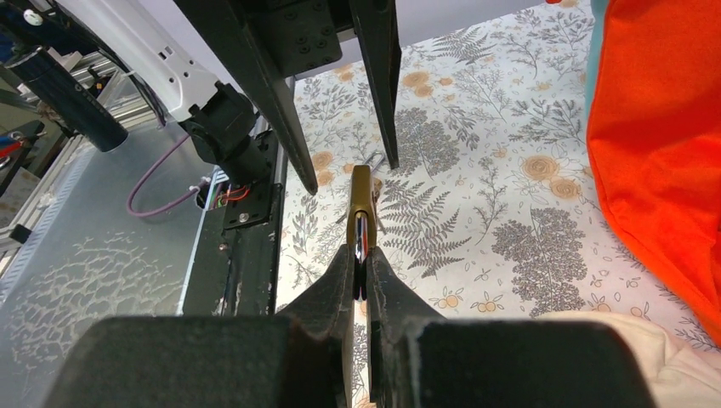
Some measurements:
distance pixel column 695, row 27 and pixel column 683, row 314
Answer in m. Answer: Around 0.224m.
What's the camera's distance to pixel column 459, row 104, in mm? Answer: The depth is 547mm.
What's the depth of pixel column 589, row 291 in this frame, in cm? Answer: Around 33.6cm.
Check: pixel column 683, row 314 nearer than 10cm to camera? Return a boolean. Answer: False
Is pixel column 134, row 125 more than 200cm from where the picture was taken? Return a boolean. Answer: False
